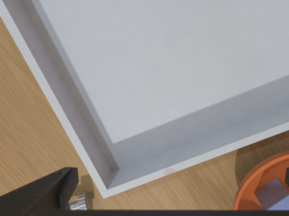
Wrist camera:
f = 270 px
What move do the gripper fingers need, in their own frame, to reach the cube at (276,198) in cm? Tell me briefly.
I'd say 9.3 cm to the right, 7.8 cm down and 9.0 cm forward.
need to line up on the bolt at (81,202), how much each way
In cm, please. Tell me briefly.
Go 8.1 cm to the left and 8.7 cm down.
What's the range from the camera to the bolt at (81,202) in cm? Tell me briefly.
24.4 cm.
